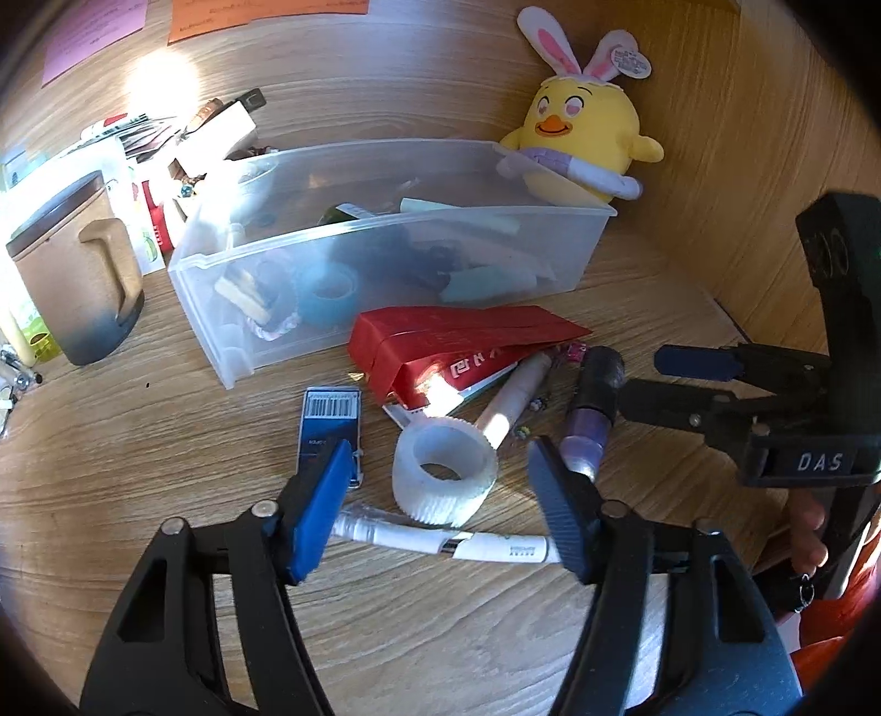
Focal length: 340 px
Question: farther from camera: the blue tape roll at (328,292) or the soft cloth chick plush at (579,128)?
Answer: The soft cloth chick plush.

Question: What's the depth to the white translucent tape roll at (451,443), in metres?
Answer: About 0.129 metres.

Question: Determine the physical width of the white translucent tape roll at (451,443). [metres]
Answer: About 0.037 metres.

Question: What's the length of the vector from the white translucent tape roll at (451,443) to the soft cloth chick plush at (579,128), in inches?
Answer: About 13.3 inches.

